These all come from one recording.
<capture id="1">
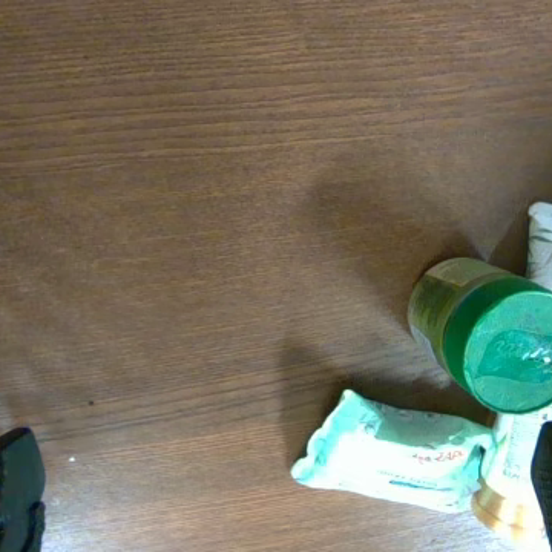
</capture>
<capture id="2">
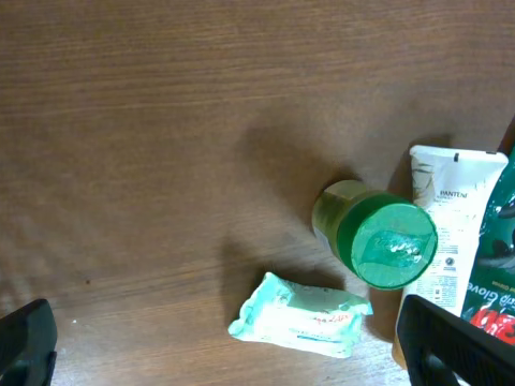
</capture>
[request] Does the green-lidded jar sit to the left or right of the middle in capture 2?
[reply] Right
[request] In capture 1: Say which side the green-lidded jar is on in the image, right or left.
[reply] Right
